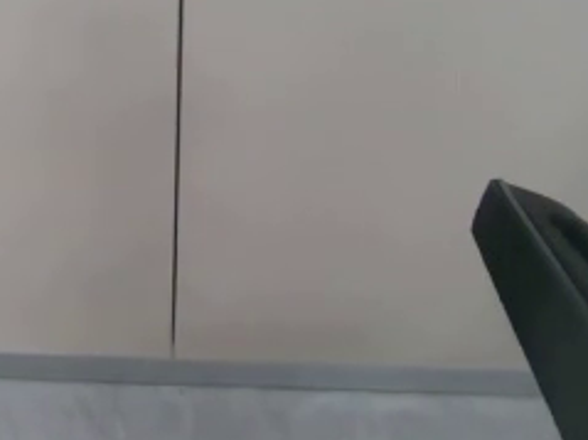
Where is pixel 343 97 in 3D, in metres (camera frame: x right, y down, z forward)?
(0.034, -0.091, 0.615)

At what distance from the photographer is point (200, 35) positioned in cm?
56.1

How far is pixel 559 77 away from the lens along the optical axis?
628mm

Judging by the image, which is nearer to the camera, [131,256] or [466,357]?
[131,256]

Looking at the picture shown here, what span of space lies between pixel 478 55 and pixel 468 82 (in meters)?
0.023

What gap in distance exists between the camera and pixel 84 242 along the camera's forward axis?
68.6 centimetres

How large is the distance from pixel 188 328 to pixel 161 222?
6.01 inches

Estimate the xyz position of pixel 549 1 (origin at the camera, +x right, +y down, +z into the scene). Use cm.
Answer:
(16.6, -14.6, 58.1)

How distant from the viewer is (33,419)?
2.864 feet

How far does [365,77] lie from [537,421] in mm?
540

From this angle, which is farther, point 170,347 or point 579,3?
point 170,347

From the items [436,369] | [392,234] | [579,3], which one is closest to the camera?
[579,3]

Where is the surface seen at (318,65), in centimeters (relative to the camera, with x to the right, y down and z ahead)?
(1.5, -11.1, 59.3)

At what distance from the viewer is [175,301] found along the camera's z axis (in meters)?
0.758

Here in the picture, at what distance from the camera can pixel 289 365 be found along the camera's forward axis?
3.014ft

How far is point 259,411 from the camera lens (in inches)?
36.49

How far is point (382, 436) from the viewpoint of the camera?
3.055 ft

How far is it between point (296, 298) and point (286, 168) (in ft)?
0.541

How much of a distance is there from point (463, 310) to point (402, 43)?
32.0 centimetres

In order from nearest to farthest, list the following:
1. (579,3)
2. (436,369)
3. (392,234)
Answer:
(579,3) < (392,234) < (436,369)

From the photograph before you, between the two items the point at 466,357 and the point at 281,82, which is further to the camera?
the point at 466,357

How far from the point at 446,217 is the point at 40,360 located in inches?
18.68

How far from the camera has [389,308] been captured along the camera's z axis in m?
0.800
